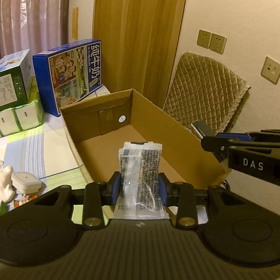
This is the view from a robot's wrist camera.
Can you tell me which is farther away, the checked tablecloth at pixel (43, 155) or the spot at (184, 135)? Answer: the checked tablecloth at pixel (43, 155)
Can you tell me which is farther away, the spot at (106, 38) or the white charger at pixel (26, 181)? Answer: the spot at (106, 38)
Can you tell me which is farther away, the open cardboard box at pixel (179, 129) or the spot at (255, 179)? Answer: the spot at (255, 179)
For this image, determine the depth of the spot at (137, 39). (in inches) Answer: about 27.0 in
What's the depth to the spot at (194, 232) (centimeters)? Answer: about 5.4 cm
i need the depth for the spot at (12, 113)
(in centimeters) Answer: about 39.2 cm
